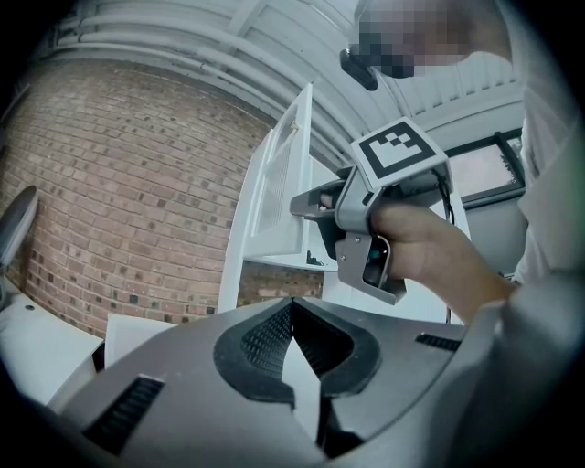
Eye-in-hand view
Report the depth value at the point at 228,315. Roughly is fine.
Its depth is about 72 mm.

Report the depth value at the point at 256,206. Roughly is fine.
Its depth is about 476 mm.

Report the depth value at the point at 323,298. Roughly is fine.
Its depth is about 940 mm.

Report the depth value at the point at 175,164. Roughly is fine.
Its depth is about 572 mm.

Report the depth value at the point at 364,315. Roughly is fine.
Its depth is about 68 mm.

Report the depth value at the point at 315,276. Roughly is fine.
Its depth is about 1073 mm.

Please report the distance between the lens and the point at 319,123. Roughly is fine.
The depth is 1076 mm.

